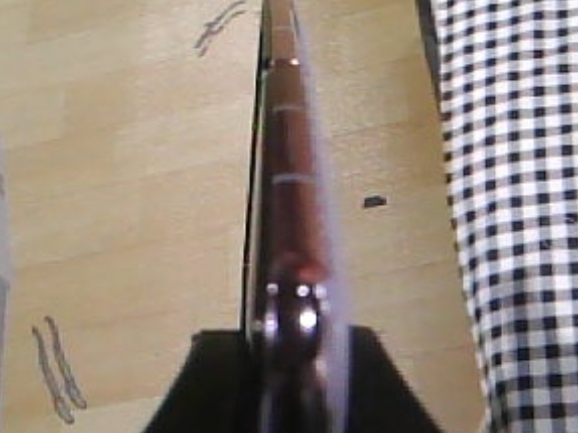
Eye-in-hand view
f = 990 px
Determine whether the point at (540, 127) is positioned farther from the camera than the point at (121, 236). No.
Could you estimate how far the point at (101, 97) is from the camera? Approximately 1.72 m.
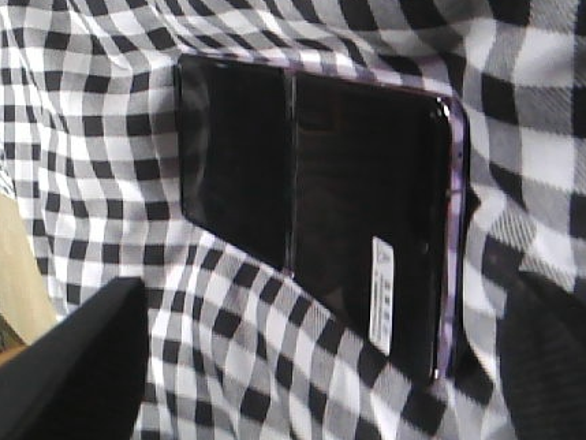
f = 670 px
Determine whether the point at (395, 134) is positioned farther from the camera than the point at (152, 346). No.
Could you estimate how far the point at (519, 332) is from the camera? Approximately 0.11 m.
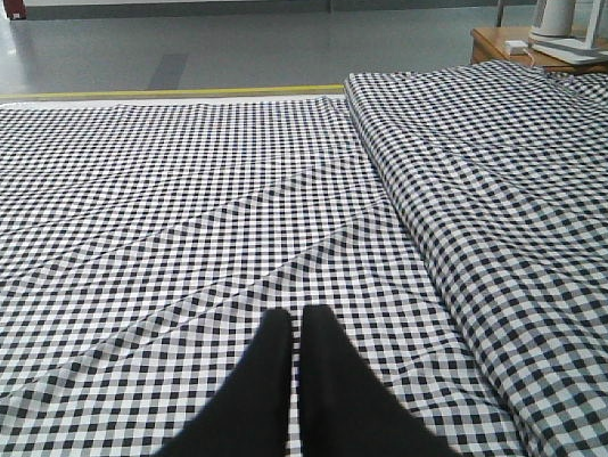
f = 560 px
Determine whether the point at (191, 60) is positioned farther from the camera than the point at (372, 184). Yes.
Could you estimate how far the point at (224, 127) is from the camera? Approximately 1.34 m.
